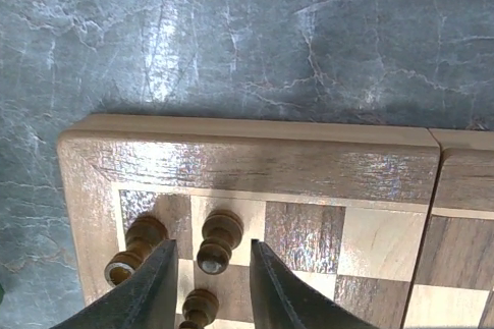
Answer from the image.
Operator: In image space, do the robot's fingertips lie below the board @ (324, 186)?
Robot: Yes.
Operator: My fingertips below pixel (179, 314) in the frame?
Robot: No.
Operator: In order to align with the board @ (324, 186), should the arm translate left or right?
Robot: Right.
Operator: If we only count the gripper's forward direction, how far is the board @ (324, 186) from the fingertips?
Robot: 0.023 m.
